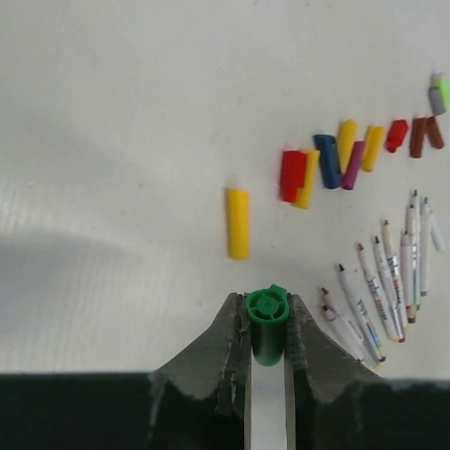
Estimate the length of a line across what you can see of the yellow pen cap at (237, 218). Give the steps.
Real span ≈ 4.1 cm
Opposite edges: (237, 189), (237, 259)
Span in the image = 259 − 189 = 70 px
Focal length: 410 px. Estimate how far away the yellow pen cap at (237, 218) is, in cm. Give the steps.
Distance from the camera = focal length × real span ÷ span in the image = 410 × 4.1 ÷ 70 = 24.0 cm
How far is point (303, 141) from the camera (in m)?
0.288
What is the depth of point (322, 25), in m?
0.290
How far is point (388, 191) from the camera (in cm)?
39.0
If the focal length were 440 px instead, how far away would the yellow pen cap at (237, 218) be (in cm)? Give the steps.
Distance from the camera = focal length × real span ÷ span in the image = 440 × 4.1 ÷ 70 = 25.8 cm
